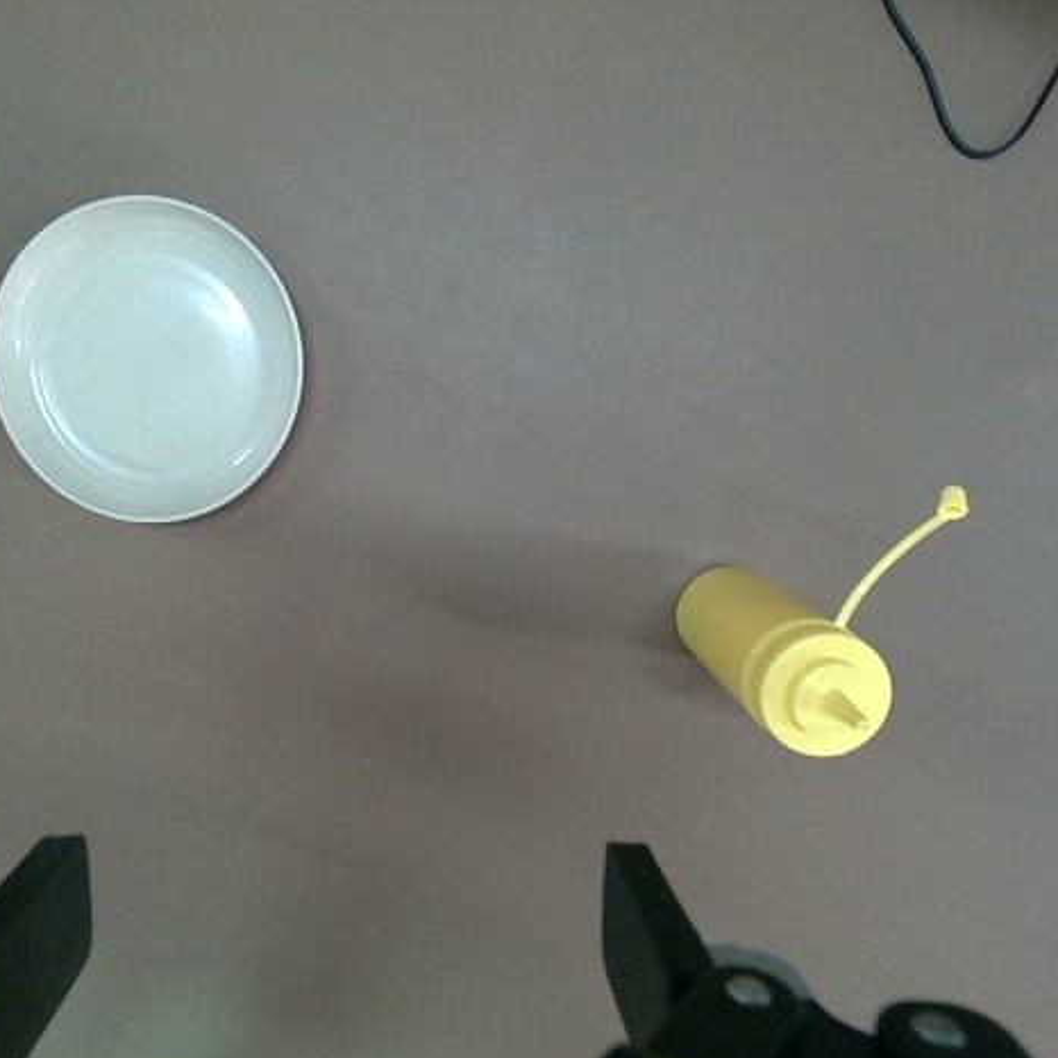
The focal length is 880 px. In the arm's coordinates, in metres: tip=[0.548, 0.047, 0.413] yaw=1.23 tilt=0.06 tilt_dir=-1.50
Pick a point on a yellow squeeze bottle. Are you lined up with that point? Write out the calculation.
Yellow squeeze bottle: pixel (807, 677)
Where the gripper would land: (424, 546)
Gap right in the picture ≈ 0.181 m
Gap up in the picture ≈ -0.038 m
Picture right, in the arm's axes = (cos(yaw), sin(yaw)) = (cos(1.23), sin(1.23)) = (0.334, 0.942)
Picture up, in the arm's axes = (-sin(yaw), cos(yaw)) = (-0.942, 0.334)
Move = gap right × picture right + gap up × picture up = 0.181 × (0.334, 0.942) + (-0.038) × (-0.942, 0.334) = (0.096, 0.158) m
Target = tip + move = (0.548, 0.047) + (0.096, 0.158) = (0.644, 0.205) m
Length of the move = √(0.096² + 0.158²) = 0.185 m
Lined up (within 0.02 m)? 0.185 ≥ 0.02, so no
